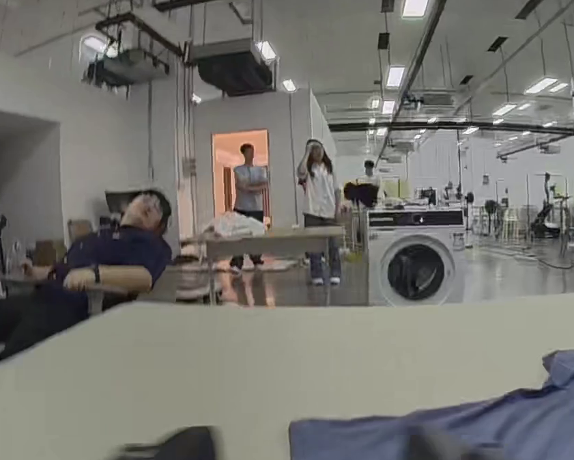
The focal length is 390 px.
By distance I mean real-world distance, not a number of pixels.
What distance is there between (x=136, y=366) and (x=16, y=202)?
606.5 centimetres

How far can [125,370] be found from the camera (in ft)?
2.505

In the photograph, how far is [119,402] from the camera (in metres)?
0.614

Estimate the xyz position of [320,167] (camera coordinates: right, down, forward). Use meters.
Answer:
(0.358, -0.685, 4.157)

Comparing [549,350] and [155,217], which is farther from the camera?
[155,217]

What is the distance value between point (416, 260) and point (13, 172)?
6.104 m

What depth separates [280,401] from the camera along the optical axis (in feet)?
2.053

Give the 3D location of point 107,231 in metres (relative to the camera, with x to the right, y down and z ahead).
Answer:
(-0.868, -0.004, 1.750)

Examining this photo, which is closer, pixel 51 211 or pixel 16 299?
pixel 16 299

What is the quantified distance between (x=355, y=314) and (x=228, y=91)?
22.215ft

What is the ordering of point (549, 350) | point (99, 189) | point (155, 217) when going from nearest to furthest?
point (549, 350)
point (155, 217)
point (99, 189)

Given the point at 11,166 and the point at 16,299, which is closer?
the point at 16,299

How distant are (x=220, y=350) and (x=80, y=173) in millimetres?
5689

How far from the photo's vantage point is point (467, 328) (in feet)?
3.004

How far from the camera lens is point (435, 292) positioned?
226.1cm

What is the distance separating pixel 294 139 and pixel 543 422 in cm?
712.7

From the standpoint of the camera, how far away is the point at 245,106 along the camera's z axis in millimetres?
7399

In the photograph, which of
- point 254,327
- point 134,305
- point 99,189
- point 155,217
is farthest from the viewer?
point 99,189

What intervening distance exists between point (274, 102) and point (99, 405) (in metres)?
7.255

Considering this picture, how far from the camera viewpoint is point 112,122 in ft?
20.625

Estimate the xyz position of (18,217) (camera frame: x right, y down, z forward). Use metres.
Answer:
(-4.317, -0.284, 5.280)

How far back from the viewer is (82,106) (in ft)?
18.172

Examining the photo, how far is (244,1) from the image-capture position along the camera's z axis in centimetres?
742.8
